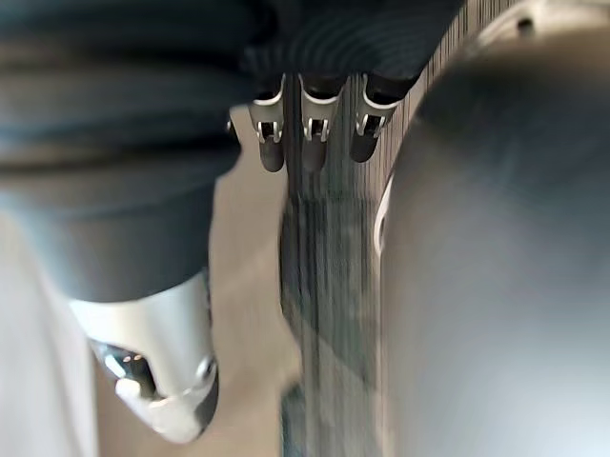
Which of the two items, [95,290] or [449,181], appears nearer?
[95,290]

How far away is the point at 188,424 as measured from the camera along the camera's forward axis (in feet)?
0.295

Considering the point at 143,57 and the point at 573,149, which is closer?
the point at 143,57

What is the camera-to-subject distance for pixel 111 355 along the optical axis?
2.80 inches

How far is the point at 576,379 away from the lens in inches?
3.33

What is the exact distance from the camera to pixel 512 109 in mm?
116

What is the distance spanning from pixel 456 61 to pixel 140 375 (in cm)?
18.6

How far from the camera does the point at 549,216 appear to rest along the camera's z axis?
99 millimetres

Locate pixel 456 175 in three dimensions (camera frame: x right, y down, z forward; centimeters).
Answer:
(7.2, -2.9, 13.0)

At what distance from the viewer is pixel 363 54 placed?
6.3cm

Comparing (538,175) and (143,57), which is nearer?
(143,57)

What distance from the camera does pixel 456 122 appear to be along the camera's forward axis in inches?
5.33

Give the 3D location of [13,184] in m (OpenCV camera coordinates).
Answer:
(-0.046, -0.009, 0.046)

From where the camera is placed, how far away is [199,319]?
0.257 feet

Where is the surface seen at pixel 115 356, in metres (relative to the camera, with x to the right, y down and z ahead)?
(-0.045, 0.029, 0.071)

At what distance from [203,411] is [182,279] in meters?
0.051

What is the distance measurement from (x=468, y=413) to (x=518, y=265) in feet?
0.200

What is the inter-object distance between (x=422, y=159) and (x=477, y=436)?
12.3 cm

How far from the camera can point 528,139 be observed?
0.357 feet

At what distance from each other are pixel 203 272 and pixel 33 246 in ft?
0.112

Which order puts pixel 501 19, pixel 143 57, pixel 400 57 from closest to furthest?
pixel 143 57
pixel 400 57
pixel 501 19

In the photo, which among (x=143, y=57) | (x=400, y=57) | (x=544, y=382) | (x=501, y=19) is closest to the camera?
(x=143, y=57)

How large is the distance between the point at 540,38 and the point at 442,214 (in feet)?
0.254
